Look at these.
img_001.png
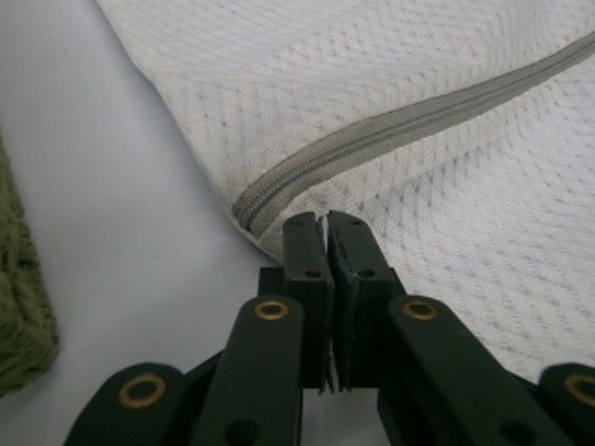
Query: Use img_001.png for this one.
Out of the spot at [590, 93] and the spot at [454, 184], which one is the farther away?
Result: spot at [590, 93]
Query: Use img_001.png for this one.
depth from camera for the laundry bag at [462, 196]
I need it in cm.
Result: 12.9
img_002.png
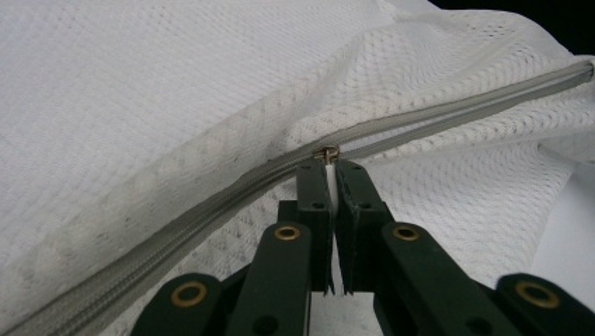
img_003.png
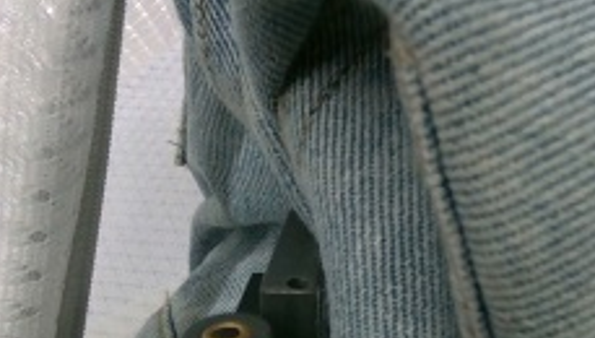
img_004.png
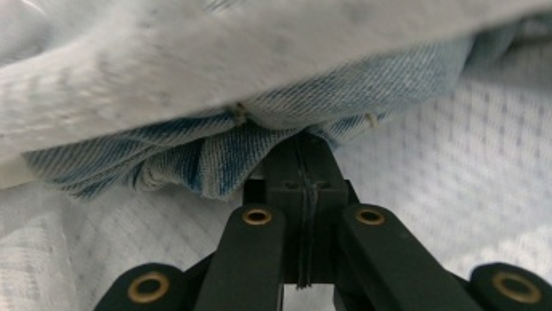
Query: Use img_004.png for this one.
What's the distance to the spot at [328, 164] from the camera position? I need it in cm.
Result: 9.1
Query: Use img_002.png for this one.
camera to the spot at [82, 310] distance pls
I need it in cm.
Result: 8.3
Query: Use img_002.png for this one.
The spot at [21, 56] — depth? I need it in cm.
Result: 15.8
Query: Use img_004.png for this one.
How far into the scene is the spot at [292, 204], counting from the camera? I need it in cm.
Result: 7.9
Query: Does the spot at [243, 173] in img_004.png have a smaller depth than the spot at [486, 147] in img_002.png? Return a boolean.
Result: True
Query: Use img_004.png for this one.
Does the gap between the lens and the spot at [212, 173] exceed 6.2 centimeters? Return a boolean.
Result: True
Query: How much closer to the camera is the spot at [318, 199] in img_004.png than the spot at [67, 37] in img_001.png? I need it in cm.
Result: 9.0
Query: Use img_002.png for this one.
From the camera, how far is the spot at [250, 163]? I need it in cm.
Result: 11.3
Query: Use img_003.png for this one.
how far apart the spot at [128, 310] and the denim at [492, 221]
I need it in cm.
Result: 17.8
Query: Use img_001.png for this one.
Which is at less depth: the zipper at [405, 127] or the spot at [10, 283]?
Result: spot at [10, 283]
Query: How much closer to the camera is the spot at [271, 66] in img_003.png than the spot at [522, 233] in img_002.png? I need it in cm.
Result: 9.2
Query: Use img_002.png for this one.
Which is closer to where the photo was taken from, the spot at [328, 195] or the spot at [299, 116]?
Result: spot at [328, 195]
